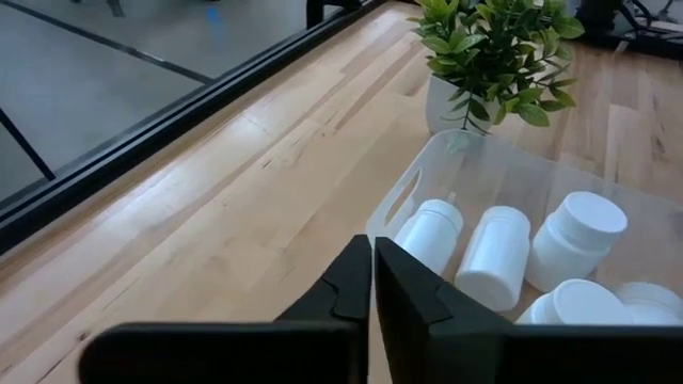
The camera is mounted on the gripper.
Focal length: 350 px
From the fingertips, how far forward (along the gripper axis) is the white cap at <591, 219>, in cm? Approximately 10.1 centimetres.
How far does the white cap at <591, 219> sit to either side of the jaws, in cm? Just about 14.6 centimetres right.
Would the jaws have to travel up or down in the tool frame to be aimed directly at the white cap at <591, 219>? You'd move down.
